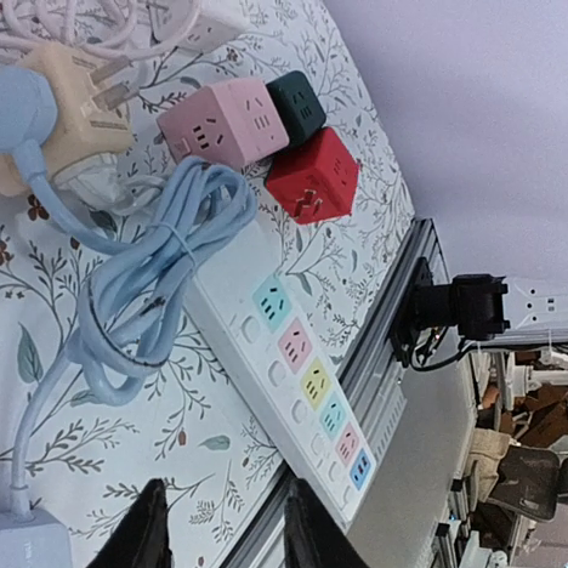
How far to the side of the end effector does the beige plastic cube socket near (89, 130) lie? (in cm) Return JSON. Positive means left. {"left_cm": 6}
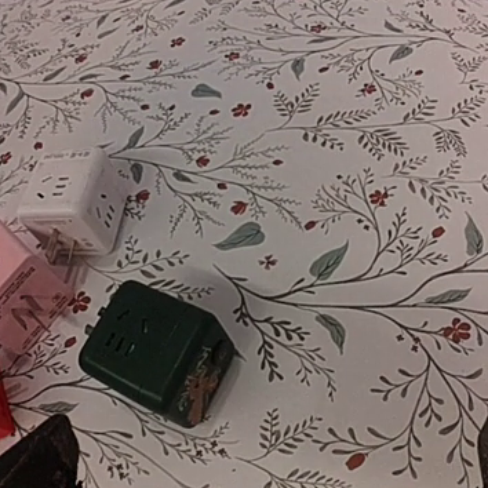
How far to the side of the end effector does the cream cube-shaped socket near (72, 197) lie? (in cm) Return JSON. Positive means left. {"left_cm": 13}
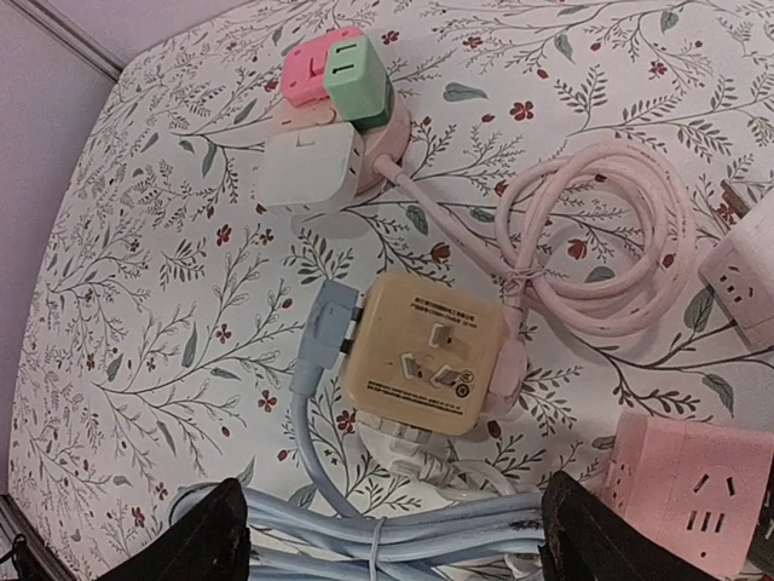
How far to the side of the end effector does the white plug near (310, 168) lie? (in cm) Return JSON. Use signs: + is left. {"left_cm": 5}
